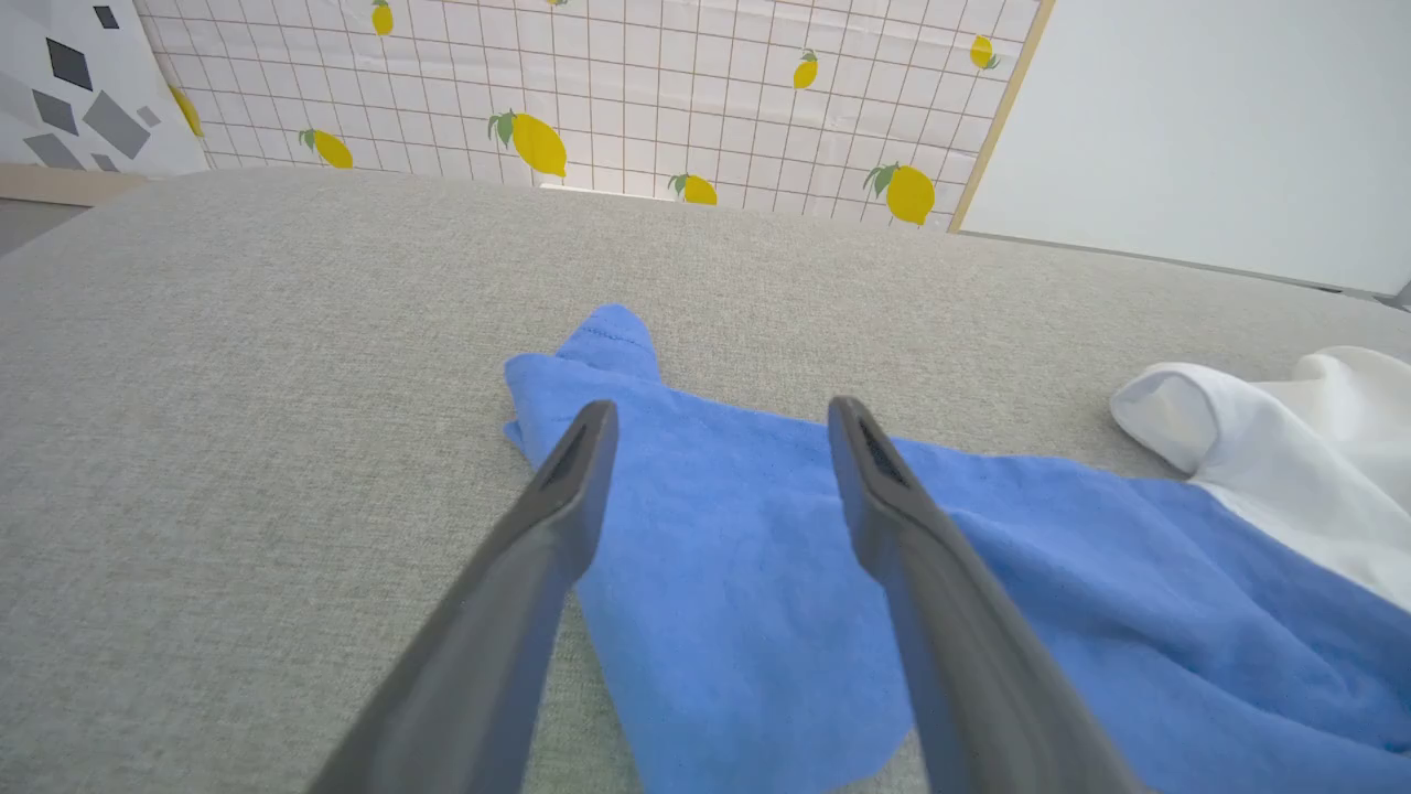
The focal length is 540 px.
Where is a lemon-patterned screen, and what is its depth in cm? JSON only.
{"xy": [617, 88], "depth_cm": 78.0}
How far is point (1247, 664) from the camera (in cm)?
14.8
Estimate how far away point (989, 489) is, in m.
0.190
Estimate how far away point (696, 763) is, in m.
0.123
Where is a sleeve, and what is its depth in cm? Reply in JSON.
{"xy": [728, 575], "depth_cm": 15.7}
